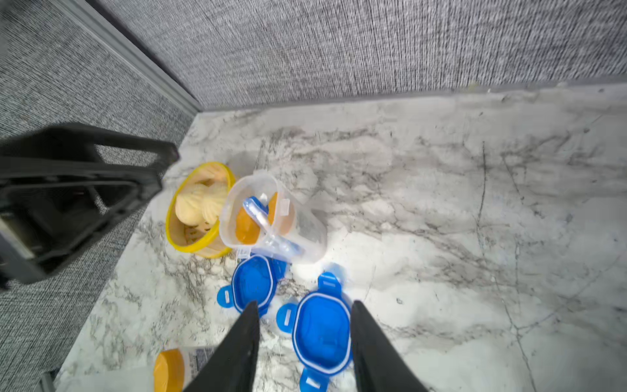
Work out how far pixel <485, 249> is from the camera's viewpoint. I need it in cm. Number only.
24.2
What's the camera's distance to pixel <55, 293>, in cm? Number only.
53.0
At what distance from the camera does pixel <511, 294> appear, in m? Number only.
0.218
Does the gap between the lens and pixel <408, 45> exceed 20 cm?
Yes.
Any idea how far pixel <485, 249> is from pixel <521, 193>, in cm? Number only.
7.3
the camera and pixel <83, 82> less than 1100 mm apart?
Yes.
